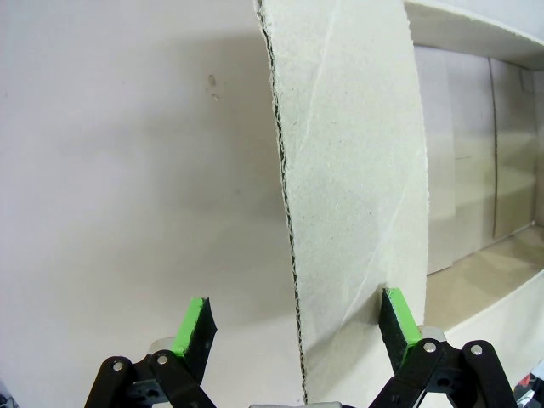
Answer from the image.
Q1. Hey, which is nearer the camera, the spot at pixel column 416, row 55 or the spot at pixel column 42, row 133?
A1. The spot at pixel column 42, row 133.

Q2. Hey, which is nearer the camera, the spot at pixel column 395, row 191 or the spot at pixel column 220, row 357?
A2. The spot at pixel column 395, row 191.

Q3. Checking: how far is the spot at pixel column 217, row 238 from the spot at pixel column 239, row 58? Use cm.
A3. 15.1 centimeters.

